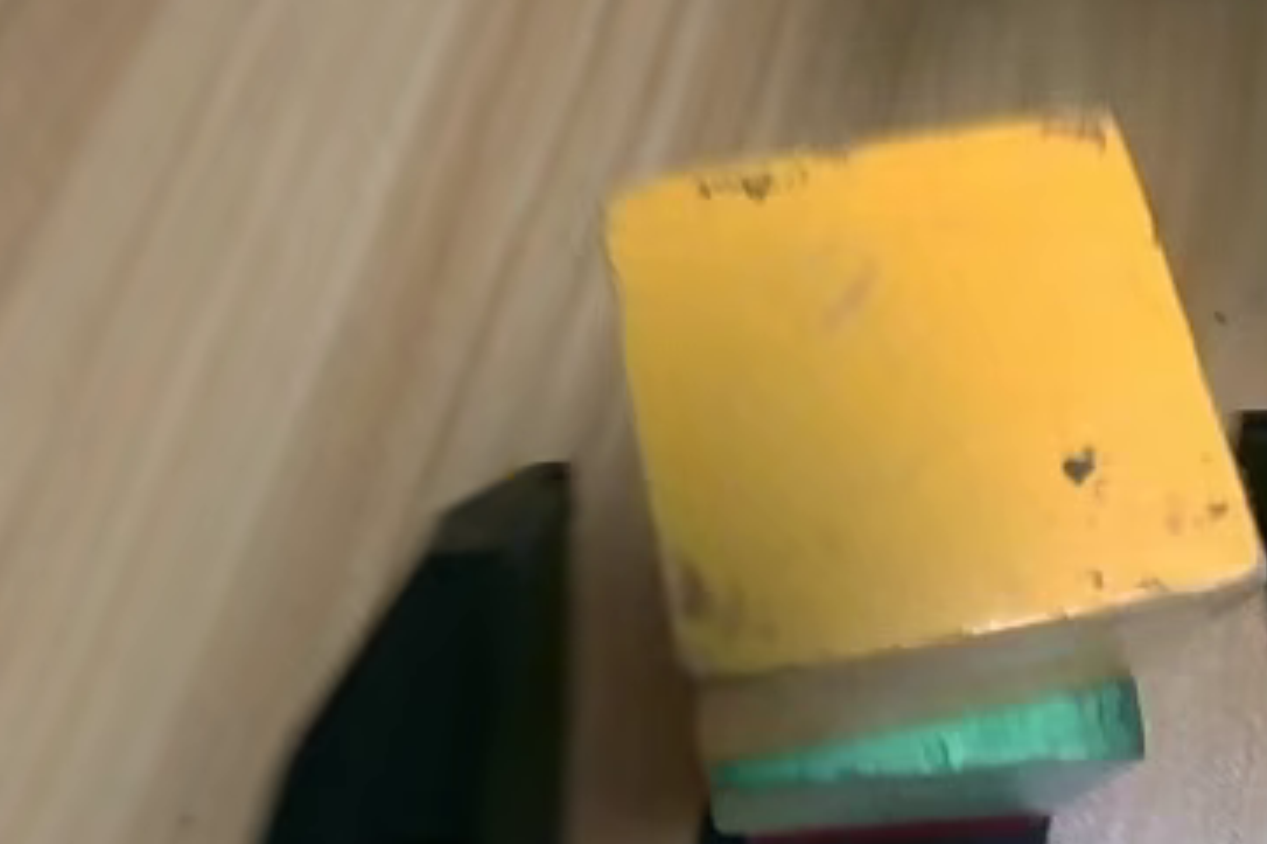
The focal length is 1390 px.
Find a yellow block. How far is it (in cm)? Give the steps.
Position in the image: (929, 425)
Edges: (643, 443), (1190, 340)
Size in pixels = √((1190 − 643)² + (443 − 340)²) = 557 px
True size ≈ 4.2 cm
Depth = focal length × true size / size in pixels = 1390 × 4.2 / 557 = 10.5 cm
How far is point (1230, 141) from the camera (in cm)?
24.1
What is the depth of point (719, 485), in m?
0.104
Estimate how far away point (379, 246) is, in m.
0.232
